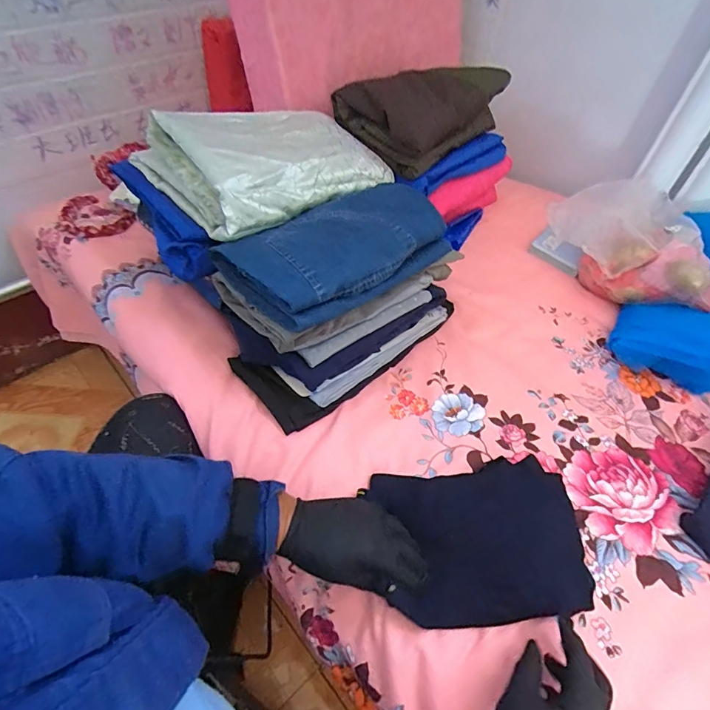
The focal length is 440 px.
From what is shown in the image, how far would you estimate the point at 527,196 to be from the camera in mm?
958

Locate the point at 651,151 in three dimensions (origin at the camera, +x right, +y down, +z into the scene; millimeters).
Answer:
(557, -383, 818)

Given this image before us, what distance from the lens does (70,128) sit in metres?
0.845

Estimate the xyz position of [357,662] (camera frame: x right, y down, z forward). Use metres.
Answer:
(0.002, 0.297, 0.421)

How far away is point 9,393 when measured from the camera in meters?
1.025

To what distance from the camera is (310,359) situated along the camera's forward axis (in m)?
0.533

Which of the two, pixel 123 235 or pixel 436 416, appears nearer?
pixel 436 416

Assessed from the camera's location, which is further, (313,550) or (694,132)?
(694,132)

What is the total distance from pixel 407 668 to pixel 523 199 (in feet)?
2.938

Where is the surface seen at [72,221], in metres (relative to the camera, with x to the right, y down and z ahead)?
(-0.451, -0.213, 0.693)

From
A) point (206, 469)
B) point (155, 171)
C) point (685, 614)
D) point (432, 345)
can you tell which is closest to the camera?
point (206, 469)

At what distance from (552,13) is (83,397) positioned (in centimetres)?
137.8

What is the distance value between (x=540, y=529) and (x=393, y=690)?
206 millimetres

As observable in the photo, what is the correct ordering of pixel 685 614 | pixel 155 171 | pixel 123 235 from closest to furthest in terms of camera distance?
pixel 685 614 → pixel 155 171 → pixel 123 235

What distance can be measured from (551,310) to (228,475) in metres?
0.566

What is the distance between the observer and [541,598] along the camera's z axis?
41.6 centimetres

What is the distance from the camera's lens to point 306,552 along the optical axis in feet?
1.286

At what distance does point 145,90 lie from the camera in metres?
0.861

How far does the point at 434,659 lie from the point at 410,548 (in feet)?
0.312

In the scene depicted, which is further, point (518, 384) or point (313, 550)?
point (518, 384)

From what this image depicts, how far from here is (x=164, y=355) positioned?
0.591 m

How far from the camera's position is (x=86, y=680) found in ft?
0.671

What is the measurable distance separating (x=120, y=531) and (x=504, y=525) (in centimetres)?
35.8
